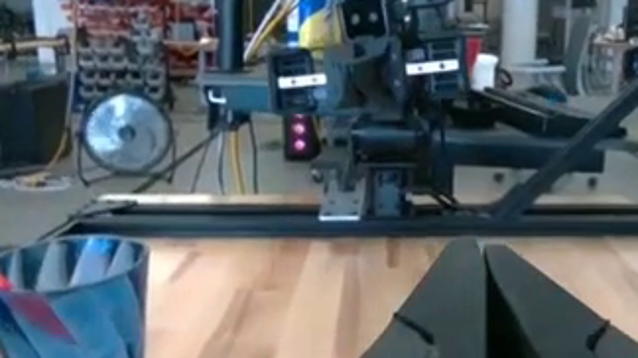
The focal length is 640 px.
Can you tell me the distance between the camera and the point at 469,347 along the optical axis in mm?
68

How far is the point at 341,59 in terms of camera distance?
22.21 inches

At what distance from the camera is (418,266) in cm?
51.5

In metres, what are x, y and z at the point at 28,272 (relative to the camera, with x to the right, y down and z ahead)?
(-0.153, 0.050, 0.374)

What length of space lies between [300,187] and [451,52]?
26.0cm

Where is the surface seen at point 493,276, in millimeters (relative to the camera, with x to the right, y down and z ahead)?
(25, 14, 89)

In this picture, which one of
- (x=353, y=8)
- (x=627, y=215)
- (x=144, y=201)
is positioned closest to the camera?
(x=353, y=8)

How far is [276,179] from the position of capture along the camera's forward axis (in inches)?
30.37

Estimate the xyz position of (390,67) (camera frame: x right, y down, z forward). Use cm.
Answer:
(6.4, -9.8, 55.8)

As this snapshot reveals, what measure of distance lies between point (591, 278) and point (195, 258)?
1.054 ft

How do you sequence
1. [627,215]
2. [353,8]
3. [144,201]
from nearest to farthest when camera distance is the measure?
[353,8]
[627,215]
[144,201]

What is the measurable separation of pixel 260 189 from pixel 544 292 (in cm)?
66.9

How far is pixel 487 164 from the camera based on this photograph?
29.68 inches

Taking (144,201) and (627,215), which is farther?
(144,201)

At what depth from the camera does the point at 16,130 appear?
3.662 metres

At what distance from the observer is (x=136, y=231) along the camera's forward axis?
23.97 inches

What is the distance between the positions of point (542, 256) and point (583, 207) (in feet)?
0.434

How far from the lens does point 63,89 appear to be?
12.738 ft

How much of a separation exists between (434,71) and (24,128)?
350.5 cm

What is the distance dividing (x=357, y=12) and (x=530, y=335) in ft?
1.634

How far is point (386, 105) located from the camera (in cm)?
57.7

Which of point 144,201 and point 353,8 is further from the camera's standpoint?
point 144,201
